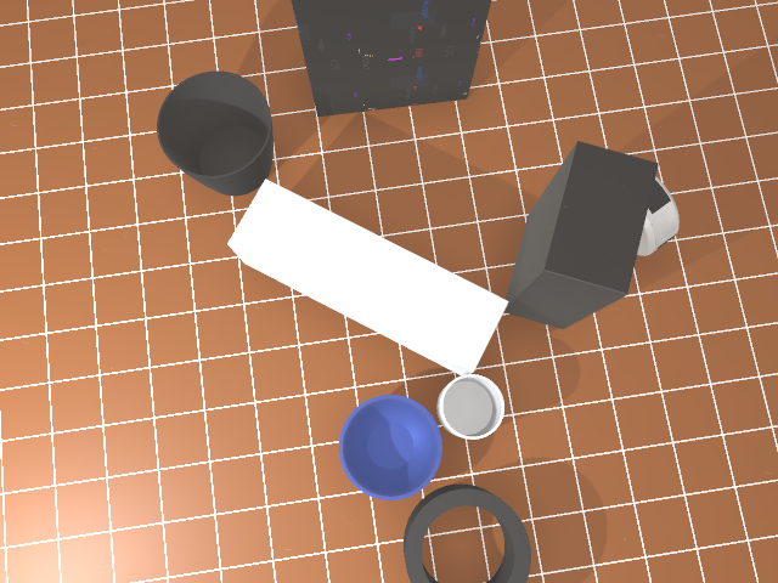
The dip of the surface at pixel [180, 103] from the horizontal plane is 83 degrees.
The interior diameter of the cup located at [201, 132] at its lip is 9.5 centimetres.
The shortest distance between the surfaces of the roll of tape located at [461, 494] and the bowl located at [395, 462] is 1.0 centimetres.
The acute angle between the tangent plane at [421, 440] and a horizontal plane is 48 degrees.
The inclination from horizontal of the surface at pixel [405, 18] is 90 degrees.
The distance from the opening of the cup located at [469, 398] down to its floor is 4.8 centimetres.
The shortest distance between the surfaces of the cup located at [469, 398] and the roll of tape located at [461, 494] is 4.0 centimetres.
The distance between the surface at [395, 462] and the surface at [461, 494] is 7.4 centimetres.
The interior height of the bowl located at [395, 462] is 3.5 centimetres.
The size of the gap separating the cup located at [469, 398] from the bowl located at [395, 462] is 0.5 centimetres.
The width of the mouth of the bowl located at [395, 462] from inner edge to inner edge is 8.2 centimetres.
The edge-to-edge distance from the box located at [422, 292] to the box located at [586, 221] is 0.7 centimetres.
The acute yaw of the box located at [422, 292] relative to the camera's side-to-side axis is 28 degrees.
